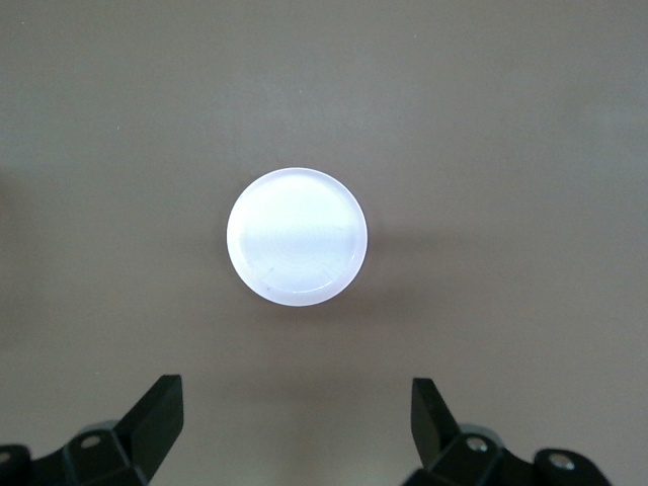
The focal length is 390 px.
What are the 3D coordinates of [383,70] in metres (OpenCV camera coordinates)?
(0.072, -0.222, 0.497)

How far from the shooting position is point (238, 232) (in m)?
0.521

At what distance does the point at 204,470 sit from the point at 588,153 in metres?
0.717

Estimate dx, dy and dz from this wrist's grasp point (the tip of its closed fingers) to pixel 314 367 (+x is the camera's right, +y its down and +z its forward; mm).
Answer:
(-7, 118, 404)

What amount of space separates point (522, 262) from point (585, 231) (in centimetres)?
9.5

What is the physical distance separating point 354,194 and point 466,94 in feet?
0.631

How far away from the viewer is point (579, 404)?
0.577m

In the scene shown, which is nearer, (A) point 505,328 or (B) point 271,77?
(B) point 271,77

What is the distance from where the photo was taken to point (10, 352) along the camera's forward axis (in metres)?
0.558

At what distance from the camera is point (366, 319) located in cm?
55.5

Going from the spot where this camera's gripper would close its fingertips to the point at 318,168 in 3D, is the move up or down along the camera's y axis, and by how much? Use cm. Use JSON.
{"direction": "up", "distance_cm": 16.0}

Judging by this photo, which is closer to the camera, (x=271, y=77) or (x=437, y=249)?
(x=271, y=77)

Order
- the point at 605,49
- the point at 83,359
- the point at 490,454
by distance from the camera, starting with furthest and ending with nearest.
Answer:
the point at 83,359
the point at 605,49
the point at 490,454

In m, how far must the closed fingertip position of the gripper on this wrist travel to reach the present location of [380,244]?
0.387

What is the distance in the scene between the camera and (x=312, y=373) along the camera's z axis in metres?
0.569

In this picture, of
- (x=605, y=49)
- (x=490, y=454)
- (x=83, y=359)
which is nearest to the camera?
(x=490, y=454)

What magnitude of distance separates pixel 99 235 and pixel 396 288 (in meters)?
0.413

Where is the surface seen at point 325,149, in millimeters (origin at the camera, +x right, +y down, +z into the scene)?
(-1, -125, 513)

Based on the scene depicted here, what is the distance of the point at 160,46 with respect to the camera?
488 mm

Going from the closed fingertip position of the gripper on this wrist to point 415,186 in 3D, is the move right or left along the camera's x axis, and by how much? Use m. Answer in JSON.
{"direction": "right", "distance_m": 0.130}

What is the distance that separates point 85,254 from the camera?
1.753 ft

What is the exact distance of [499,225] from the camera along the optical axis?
1.752 ft

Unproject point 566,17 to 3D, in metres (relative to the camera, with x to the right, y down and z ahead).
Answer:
(0.302, -0.286, 0.488)

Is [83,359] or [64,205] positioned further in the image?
[83,359]

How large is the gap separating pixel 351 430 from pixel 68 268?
0.468 metres

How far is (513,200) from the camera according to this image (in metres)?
0.528

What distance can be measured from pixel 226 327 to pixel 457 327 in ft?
1.078
